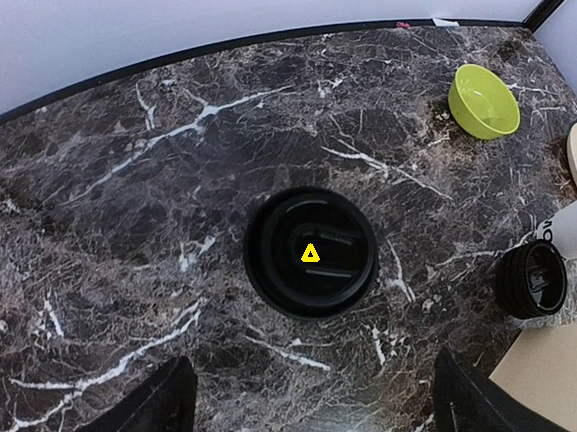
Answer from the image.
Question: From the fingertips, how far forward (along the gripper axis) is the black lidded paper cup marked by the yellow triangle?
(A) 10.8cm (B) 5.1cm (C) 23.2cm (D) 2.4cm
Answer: A

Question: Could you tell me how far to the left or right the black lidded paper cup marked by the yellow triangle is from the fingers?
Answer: left 0.1cm

